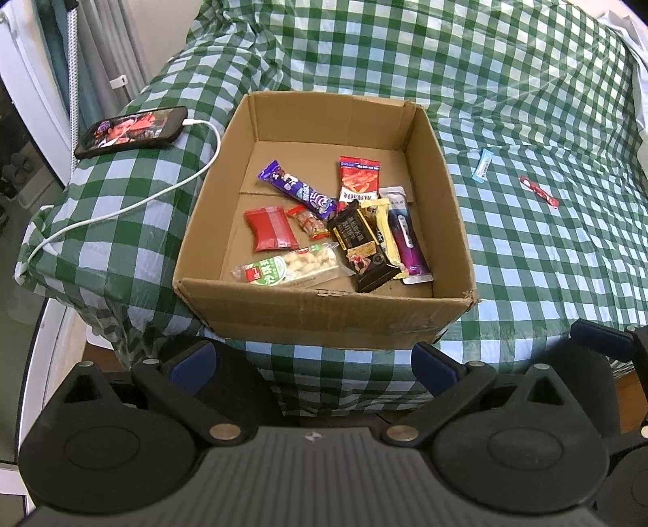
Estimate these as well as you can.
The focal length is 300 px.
Depth comparison of the light blue stick at [482, 163] and the black bar at [359, 243]: the farther is the light blue stick.
Of the pair the nut packet at [291, 265] and the red stick at [539, 191], the one farther out is the red stick.
Measured point to point, the red pouch at [270, 229] and the light blue stick at [482, 163] are 17.8 in apart.
Judging by eye, the phone at [131, 131] is 11.9 in from the camera.
